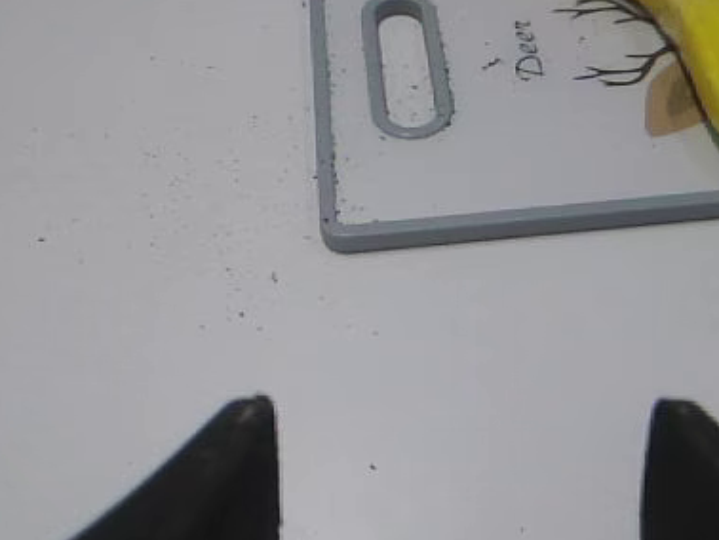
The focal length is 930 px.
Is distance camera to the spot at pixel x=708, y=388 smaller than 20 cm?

no

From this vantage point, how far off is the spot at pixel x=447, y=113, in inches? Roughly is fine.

18 in

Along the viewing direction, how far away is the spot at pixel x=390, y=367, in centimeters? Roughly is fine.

38 cm

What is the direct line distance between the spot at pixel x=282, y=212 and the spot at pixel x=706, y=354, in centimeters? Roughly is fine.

19 cm

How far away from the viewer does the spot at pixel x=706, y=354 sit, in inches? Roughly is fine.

14 in

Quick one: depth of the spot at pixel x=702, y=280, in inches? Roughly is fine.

15 in

